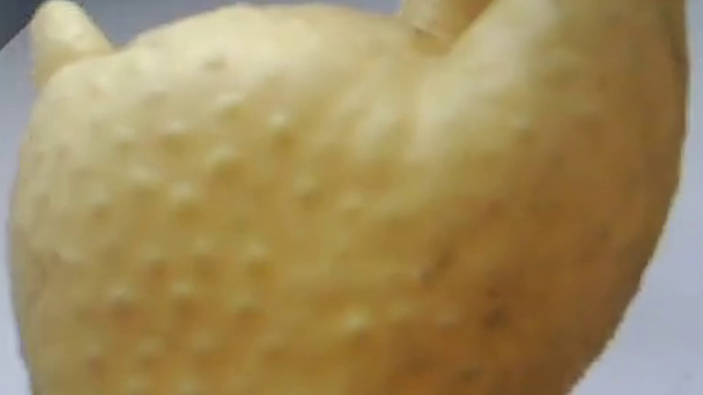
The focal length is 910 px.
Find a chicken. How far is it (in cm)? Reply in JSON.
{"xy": [329, 246], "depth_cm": 8.6}
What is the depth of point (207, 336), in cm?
8.8
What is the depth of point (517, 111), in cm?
8.5
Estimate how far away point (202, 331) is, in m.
0.088
